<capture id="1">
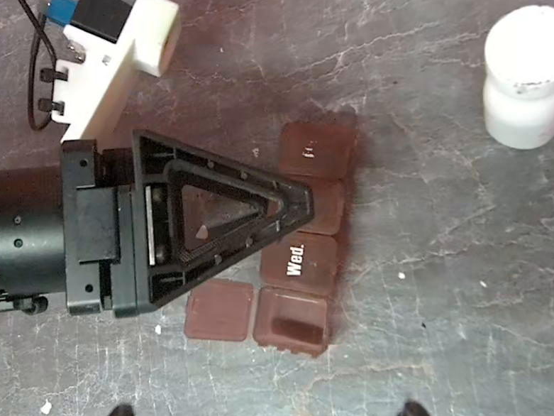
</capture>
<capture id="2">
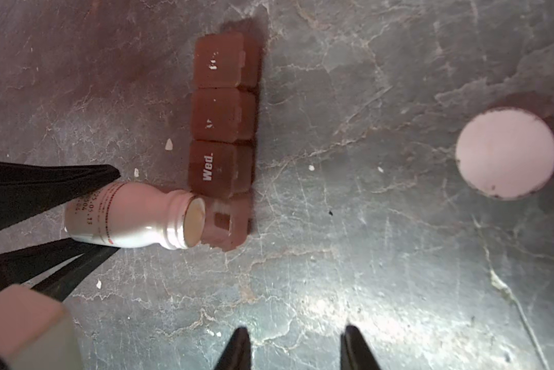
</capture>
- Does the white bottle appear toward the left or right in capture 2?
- left
